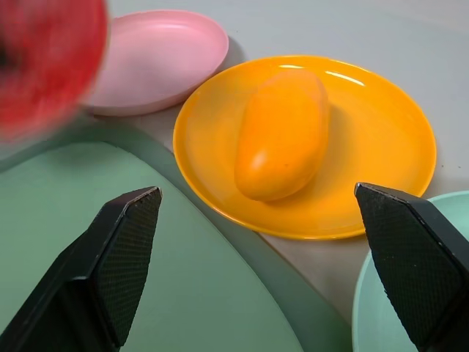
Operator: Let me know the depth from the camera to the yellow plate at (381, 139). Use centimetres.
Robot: 22.8 centimetres
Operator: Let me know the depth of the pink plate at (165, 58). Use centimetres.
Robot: 33.5 centimetres
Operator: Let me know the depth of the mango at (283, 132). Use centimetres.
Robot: 17.9 centimetres
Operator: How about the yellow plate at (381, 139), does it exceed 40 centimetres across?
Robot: no
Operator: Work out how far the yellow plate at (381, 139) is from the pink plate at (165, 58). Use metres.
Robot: 0.247 metres
